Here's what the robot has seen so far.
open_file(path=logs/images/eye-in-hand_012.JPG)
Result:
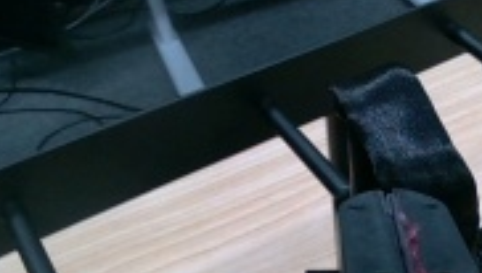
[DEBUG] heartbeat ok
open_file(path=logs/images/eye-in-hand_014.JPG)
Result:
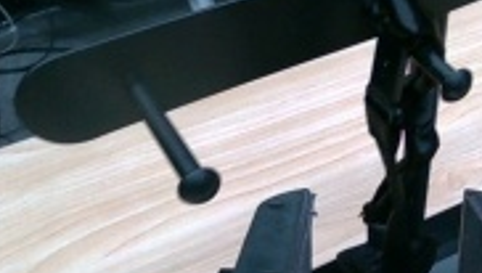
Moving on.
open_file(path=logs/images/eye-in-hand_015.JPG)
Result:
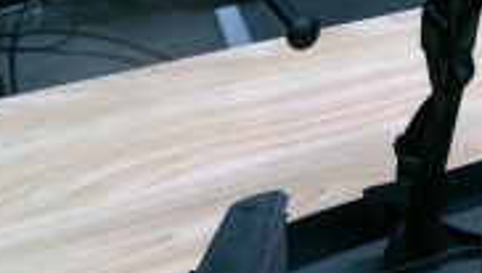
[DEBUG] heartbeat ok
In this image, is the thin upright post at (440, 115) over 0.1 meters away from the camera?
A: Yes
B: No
A

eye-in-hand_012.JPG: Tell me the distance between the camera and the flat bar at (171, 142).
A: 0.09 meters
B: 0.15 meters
B

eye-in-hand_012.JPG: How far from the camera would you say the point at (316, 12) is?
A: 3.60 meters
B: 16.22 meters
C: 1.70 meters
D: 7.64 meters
C

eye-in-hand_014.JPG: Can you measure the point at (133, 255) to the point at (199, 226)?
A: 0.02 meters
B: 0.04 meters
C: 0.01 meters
B

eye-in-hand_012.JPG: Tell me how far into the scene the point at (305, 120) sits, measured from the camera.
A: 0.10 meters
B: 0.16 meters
B

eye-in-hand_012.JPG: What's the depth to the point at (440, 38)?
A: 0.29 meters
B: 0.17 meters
B

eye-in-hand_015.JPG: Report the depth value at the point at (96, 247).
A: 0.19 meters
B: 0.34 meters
B

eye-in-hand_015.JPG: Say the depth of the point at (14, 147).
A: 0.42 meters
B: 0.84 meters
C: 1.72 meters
A

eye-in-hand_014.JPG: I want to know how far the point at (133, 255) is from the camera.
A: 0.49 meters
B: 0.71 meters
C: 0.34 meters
C

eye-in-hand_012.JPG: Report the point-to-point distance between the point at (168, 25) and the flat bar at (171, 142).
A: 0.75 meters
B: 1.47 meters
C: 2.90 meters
B

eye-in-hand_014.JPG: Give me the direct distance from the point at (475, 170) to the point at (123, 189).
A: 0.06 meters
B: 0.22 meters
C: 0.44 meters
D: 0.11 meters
B

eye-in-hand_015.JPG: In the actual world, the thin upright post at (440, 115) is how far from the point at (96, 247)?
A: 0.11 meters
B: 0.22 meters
B

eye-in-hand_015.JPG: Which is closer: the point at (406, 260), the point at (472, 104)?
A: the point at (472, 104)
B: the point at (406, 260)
B

